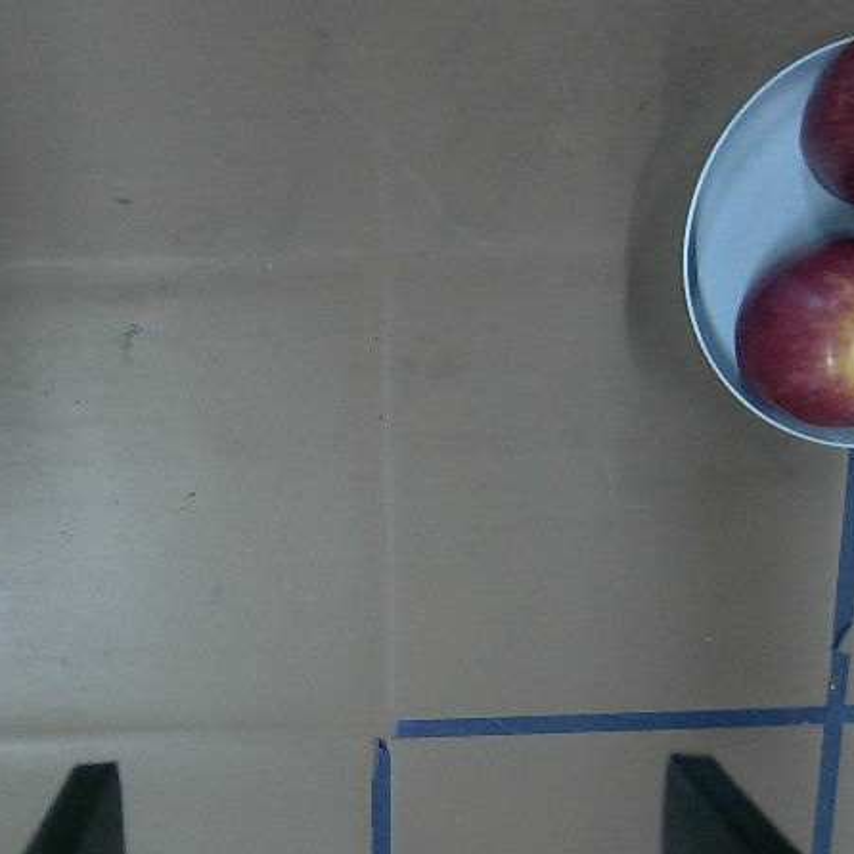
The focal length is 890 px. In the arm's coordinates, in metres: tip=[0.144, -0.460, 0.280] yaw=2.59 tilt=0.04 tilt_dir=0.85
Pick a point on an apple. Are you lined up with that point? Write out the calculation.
Apple: pixel (830, 326)
Spot straight below the gripper: (352, 503)
Error right in the image: about 0.193 m
Error up in the image: about 0.082 m
Image right, in the arm's axes = (cos(yaw), sin(yaw)) = (cos(2.59), sin(2.59)) = (-0.852, 0.524)
Image up, in the arm's axes = (-sin(yaw), cos(yaw)) = (-0.524, -0.852)
Move = error right * image right + error up * image up = 0.193 * (-0.852, 0.524) + 0.082 * (-0.524, -0.852) = (-0.207, 0.031) m
New position = tip + move = (0.144, -0.460) + (-0.207, 0.031) = (-0.063, -0.429) m
Distance to move = sqrt((-0.207)^2 + 0.031^2) = 0.209 m
Lined up (within 0.02 m)? 0.209 >= 0.02, so no
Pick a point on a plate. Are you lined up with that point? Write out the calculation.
Plate: pixel (763, 209)
Spot straight below the gripper: (352, 503)
Error right in the image: about 0.190 m
Error up in the image: about 0.136 m
Image right, in the arm's axes = (cos(yaw), sin(yaw)) = (cos(2.59), sin(2.59)) = (-0.852, 0.524)
Image up, in the arm's axes = (-sin(yaw), cos(yaw)) = (-0.524, -0.852)
Move = error right * image right + error up * image up = 0.190 * (-0.852, 0.524) + 0.136 * (-0.524, -0.852) = (-0.233, -0.016) m
New position = tip + move = (0.144, -0.460) + (-0.233, -0.016) = (-0.089, -0.476) m
Distance to move = sqrt((-0.233)^2 + (-0.016)^2) = 0.234 m
Lined up (within 0.02 m)? 0.234 >= 0.02, so no
